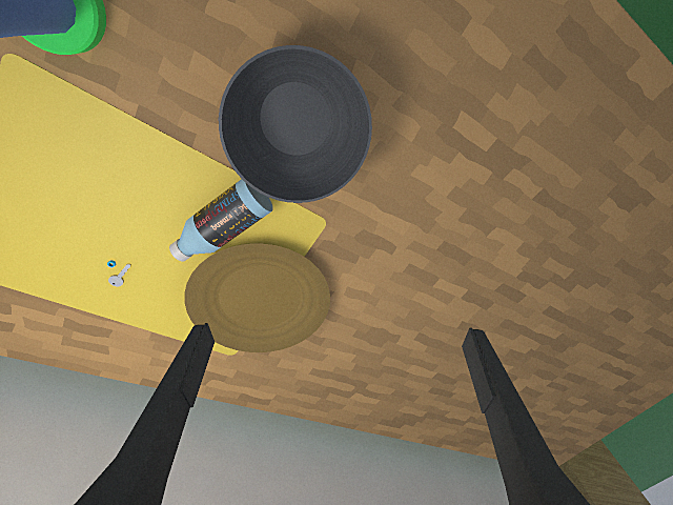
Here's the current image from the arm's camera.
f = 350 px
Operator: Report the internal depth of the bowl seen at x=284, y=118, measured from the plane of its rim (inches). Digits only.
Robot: 2.5
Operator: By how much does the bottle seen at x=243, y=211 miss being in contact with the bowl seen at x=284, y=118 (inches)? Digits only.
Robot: 0.5
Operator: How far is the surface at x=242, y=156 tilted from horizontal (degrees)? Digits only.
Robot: 65
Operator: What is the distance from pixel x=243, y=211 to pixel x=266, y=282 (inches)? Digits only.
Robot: 6.5
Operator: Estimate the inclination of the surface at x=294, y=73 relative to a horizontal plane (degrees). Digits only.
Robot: 44
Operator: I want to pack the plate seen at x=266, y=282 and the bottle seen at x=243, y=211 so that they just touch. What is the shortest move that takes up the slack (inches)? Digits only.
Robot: 0.4
